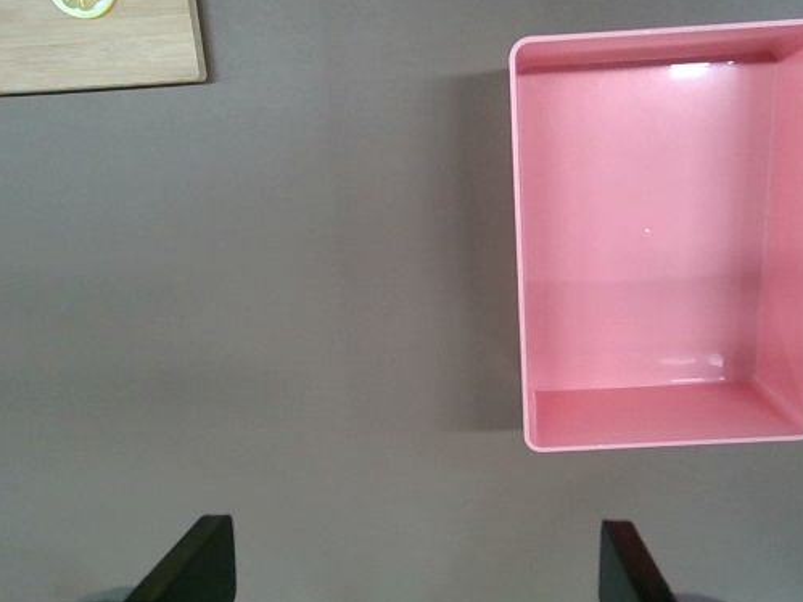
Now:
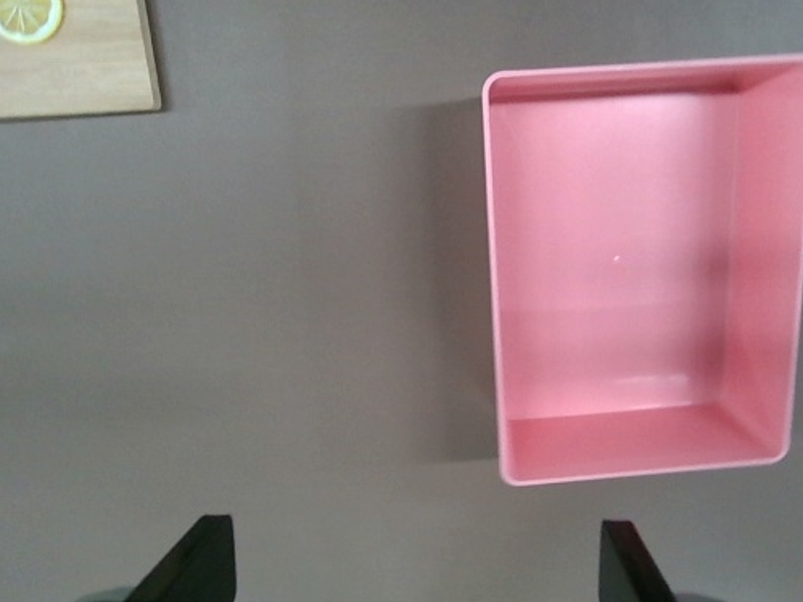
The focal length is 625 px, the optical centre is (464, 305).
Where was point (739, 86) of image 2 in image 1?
[777, 54]
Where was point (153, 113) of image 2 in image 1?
[198, 84]
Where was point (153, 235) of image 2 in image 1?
[197, 202]
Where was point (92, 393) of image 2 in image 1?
[140, 352]
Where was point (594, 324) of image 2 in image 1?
[623, 297]
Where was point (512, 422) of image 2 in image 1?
[537, 393]
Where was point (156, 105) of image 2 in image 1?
[202, 76]
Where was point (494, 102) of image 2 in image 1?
[525, 71]
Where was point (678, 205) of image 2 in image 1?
[711, 177]
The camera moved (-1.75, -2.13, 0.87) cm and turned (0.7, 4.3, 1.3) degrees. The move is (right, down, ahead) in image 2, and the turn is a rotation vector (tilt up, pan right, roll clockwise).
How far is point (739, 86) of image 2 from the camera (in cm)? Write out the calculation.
Same point in image 1: (777, 54)
Lens distortion: small
With the camera's turn undone = (777, 54) rotated by (-0.7, -4.3, -1.3) degrees = (714, 65)
Shift in x = 714 - 739 = -25 px
Pixels from centre = 714 - 464 = 250 px
Depth = (focal length * move right - pixels from centre * move ahead) / shift = (625 * (-1.75) - 250 * 0.87) / (-25) = (-1093.75 - 217.5) / (-25) = -1311.25 / (-25) = 52.5 cm
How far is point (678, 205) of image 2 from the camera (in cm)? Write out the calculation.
Same point in image 1: (711, 177)
Lens distortion: small
With the camera's turn undone = (711, 177) rotated by (-0.7, -4.3, -1.3) degrees = (655, 183)
Shift in x = 655 - 678 = -23 px
Pixels from centre = 655 - 464 = 191 px
Depth = (focal length * move right - pixels from centre * move ahead) / shift = (625 * (-1.75) - 191 * 0.87) / (-23) = (-1093.75 - 166.17) / (-23) = -1259.92 / (-23) = 54.8 cm
